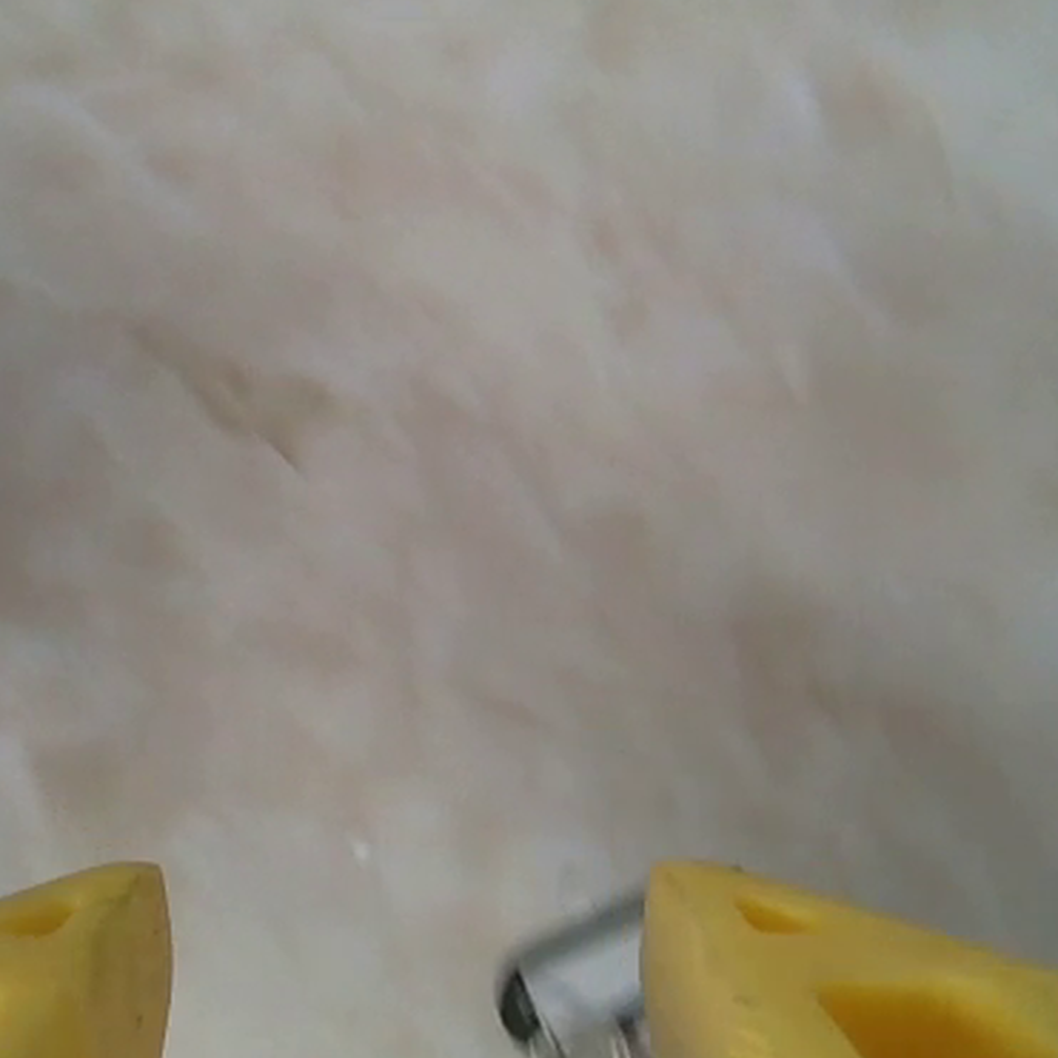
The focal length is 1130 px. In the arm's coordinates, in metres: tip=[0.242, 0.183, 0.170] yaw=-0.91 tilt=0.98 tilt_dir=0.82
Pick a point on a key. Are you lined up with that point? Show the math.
Key: at (577, 1010)
Where the gripper would land if lowered straight down: (589, 1035)
Offset right in the image ≈ -0.002 m
Offset up in the image ≈ 0.004 m
Image right, in the arm's axes = (cos(yaw), sin(yaw)) = (cos(-0.91), sin(-0.91)) = (0.614, -0.790)
Image up, in the arm's axes = (-sin(yaw), cos(yaw)) = (0.790, 0.614)
Move = offset right × image right + offset up × image up = -0.002 × (0.614, -0.790) + 0.004 × (0.790, 0.614) = (0.002, 0.004) m
Target = tip + move = (0.242, 0.183) + (0.002, 0.004) = (0.244, 0.187) m
Length of the move = √(0.002² + 0.004²) = 0.004 m
Lined up (within 0.02 m)? 0.004 < 0.02, so yes
